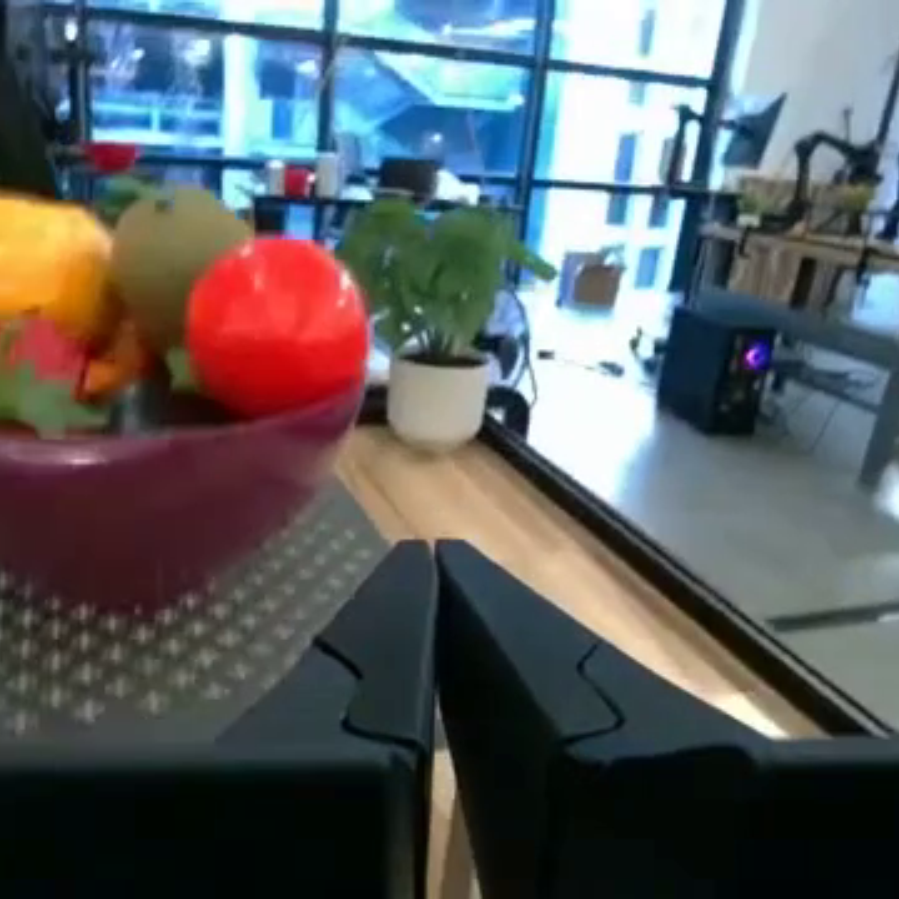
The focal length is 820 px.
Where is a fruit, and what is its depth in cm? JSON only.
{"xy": [278, 323], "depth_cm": 21.7}
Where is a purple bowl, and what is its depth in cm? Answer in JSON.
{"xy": [111, 515], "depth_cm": 18.4}
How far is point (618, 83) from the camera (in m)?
4.443
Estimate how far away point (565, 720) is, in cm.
6.1
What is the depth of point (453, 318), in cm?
66.3
